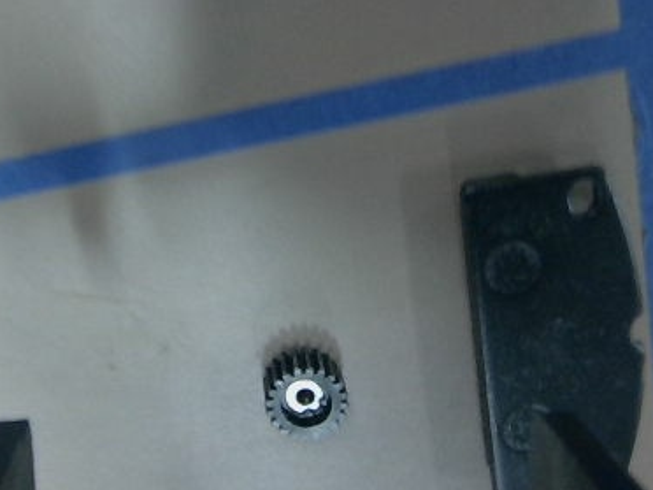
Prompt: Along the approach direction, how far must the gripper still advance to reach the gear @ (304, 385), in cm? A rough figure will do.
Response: I'd say 6 cm.

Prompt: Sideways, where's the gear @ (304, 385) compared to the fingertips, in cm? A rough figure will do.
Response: 1 cm to the right, approximately.

